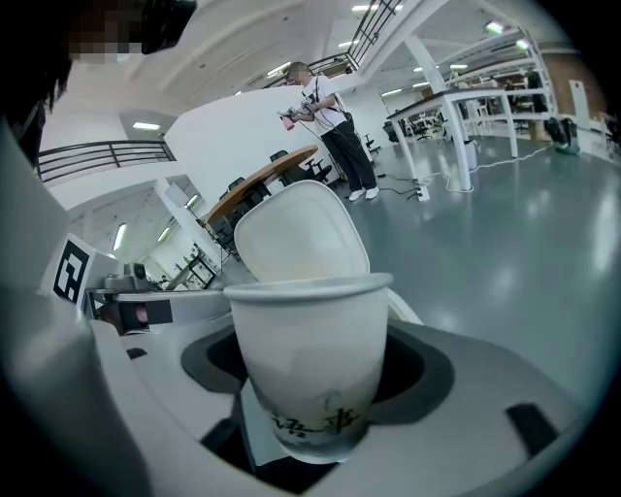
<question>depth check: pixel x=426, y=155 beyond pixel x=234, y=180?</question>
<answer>No</answer>
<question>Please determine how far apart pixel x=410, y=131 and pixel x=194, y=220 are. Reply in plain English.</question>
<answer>Approximately 8.31 metres.</answer>
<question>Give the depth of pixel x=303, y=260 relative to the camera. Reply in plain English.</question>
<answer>Roughly 0.25 metres.</answer>
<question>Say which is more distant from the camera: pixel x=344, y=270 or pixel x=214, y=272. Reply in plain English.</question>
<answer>My answer is pixel x=214, y=272.</answer>
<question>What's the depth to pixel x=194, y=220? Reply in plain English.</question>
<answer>The camera is 2.62 metres from pixel x=194, y=220.</answer>
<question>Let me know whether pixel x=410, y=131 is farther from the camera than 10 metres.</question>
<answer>No</answer>
